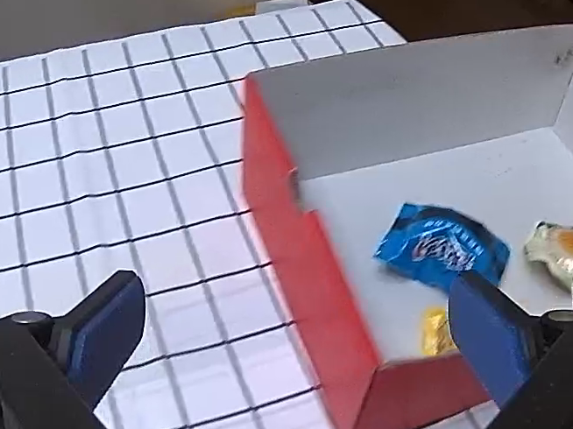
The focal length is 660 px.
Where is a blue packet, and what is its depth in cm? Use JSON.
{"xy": [434, 243], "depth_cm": 36.4}
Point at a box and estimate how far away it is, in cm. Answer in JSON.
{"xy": [497, 129], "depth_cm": 47.1}
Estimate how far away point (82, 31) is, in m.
1.202
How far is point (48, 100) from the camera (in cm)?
48.2
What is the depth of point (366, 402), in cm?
25.7
